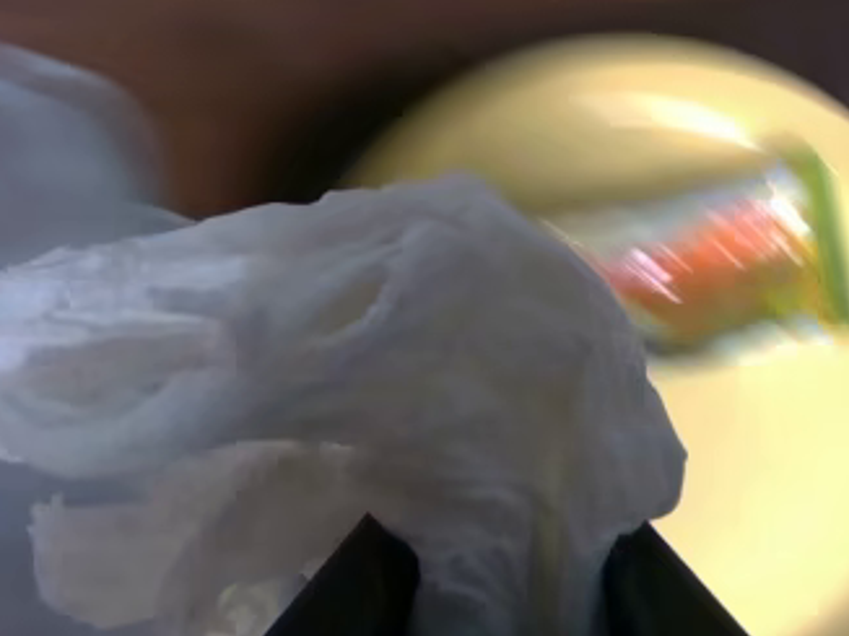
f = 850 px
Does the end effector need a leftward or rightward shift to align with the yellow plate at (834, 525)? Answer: right
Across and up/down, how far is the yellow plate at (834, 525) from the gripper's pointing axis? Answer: 94 millimeters right; 95 millimeters down
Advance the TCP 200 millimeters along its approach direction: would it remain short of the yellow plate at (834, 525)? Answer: no
